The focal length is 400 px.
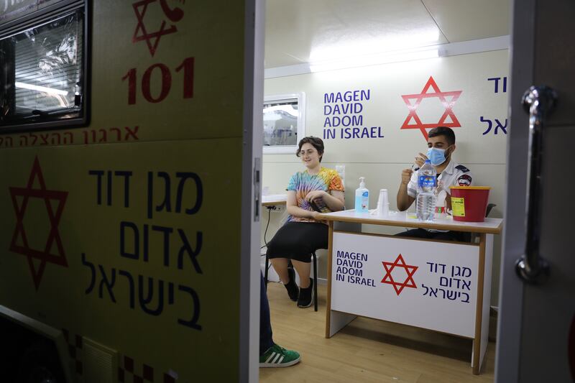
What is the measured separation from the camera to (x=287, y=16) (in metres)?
3.10

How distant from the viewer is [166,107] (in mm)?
1267

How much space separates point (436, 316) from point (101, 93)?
2.32 metres

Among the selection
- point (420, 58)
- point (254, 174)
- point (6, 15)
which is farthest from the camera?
point (420, 58)

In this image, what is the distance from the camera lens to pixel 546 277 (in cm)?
74

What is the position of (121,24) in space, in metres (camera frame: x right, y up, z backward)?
(-0.58, 0.58, -1.38)

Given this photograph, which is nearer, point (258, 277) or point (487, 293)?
point (258, 277)

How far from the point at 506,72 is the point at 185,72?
3296 mm

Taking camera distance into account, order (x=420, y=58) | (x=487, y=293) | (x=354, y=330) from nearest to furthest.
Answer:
(x=487, y=293) < (x=354, y=330) < (x=420, y=58)

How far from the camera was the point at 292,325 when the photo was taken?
127 inches

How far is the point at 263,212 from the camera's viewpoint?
487 cm

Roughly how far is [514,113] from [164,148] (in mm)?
977

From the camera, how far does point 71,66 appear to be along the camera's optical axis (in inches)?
61.1

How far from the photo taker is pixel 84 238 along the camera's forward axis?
1517 millimetres

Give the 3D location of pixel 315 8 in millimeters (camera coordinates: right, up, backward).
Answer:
(209, 1344, -2932)

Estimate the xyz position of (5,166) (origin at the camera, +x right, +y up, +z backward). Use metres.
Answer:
(-1.29, 0.11, -1.81)

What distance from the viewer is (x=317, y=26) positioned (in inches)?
129

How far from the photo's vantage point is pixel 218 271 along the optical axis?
3.82ft

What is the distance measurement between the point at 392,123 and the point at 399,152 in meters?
0.30

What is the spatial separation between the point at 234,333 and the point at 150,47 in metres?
0.94

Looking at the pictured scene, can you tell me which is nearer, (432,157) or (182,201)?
(182,201)

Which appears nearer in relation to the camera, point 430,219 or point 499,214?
point 430,219

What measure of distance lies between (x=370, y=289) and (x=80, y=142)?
2.09m
